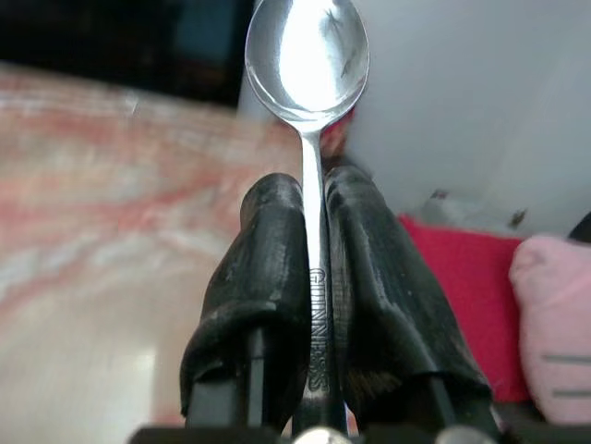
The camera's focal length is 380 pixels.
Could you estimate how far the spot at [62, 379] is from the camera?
around 22.4 centimeters

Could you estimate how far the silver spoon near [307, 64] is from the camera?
around 12.3 centimeters

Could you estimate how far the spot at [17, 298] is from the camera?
around 26.6 centimeters

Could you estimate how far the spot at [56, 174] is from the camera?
around 42.4 centimeters

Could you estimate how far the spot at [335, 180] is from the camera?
around 9.1 centimeters

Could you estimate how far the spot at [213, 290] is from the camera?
around 6.9 centimeters

